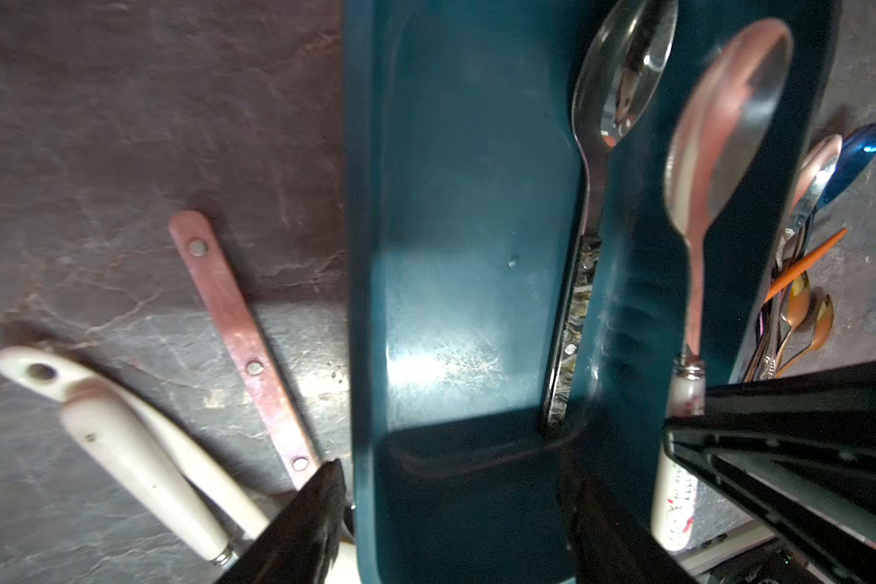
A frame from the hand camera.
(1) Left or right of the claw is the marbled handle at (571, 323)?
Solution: right
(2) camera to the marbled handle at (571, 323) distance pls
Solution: 17.5 cm
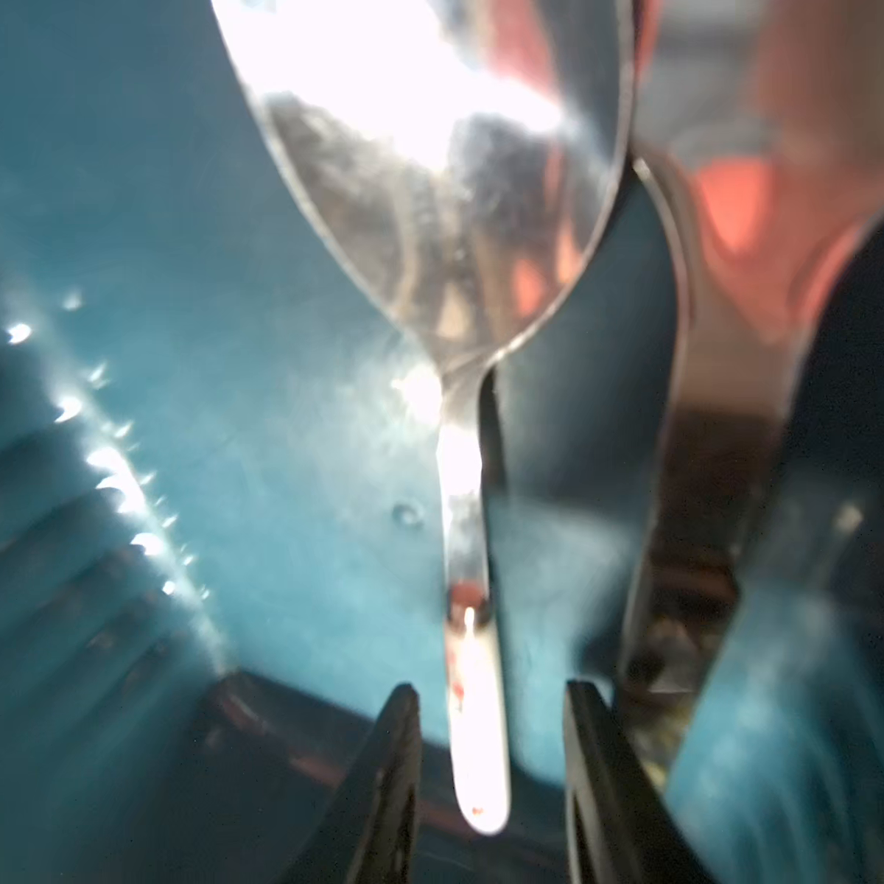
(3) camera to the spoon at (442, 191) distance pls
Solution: 5.2 cm
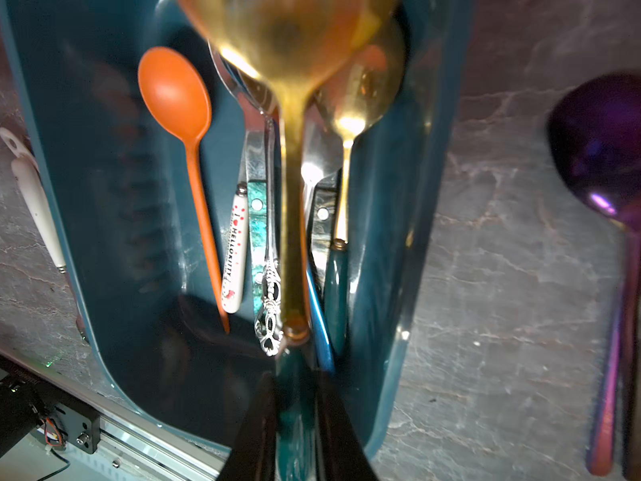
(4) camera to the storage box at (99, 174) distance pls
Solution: 14.2 cm
